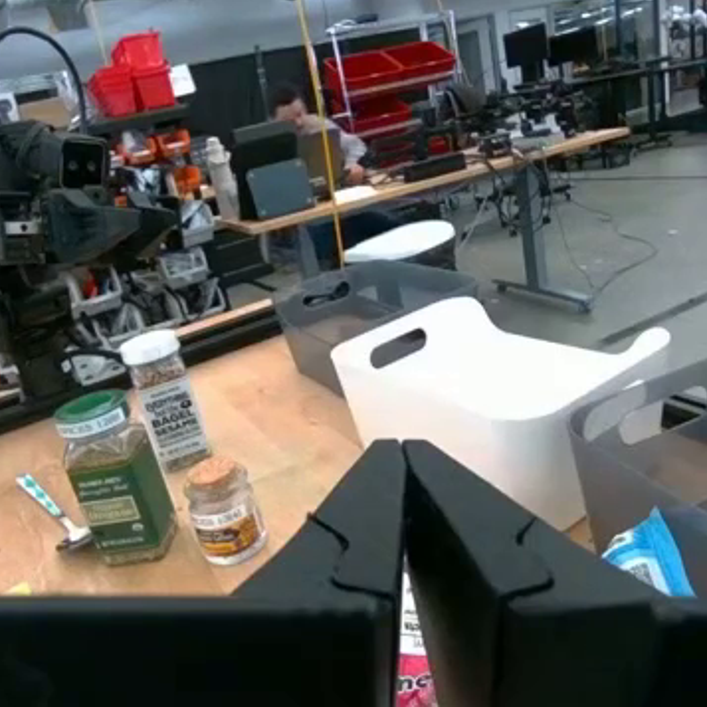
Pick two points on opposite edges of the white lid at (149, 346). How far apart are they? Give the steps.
Actual span ~ 4.1 cm
Edges: (123, 355), (177, 337)
Span in the image = sqrt((177 - 123)**2 + (355 - 337)**2) = 57 px
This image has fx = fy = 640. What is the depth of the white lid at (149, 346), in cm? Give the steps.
Distance = focal length * actual span / span in the image = 640 * 4.1 / 57 = 46.0 cm
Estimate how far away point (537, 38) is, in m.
4.457
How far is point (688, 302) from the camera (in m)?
2.669
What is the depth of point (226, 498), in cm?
36.9
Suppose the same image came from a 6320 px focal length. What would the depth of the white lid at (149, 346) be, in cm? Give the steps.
Distance = focal length * actual span / span in the image = 6320 * 4.1 / 57 = 454.6 cm
